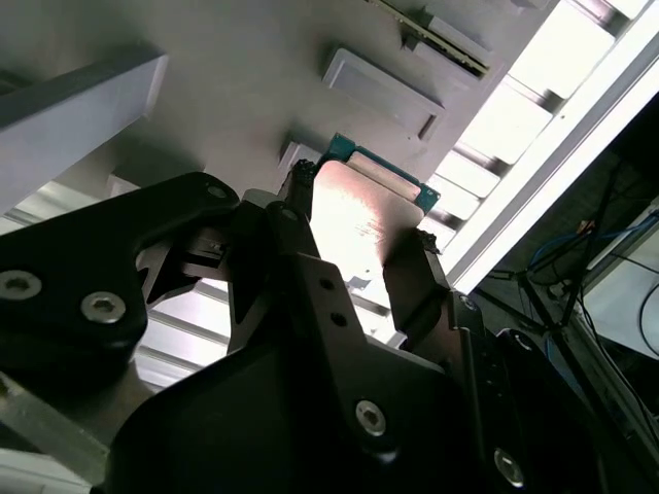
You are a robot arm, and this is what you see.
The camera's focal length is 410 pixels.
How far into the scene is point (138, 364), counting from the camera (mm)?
316
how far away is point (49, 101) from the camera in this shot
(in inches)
4.6
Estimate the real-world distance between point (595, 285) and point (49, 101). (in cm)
135.5
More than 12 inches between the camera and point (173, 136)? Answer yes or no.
No.
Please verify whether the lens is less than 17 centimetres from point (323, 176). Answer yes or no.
Yes.
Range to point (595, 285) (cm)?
116.1
